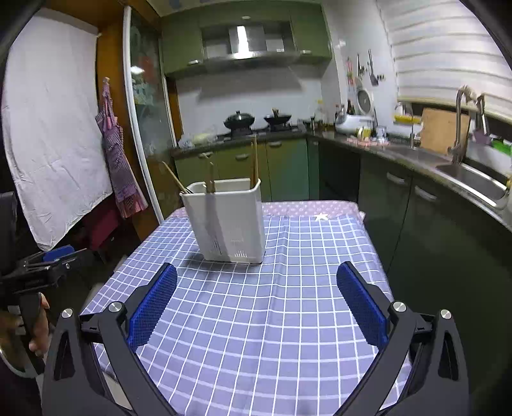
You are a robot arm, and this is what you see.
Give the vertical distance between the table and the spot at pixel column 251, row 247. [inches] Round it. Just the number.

2

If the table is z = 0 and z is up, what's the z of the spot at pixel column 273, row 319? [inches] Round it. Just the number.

0

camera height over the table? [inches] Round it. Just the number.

11

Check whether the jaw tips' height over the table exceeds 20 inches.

No.

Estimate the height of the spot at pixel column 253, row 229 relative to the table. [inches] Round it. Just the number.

3

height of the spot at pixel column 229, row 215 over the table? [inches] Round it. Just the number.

5

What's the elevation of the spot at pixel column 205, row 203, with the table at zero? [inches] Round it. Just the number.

6

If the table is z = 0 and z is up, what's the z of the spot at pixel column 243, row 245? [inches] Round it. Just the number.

2

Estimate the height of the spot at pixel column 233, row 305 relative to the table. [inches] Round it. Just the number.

0

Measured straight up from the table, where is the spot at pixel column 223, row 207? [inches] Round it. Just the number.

5

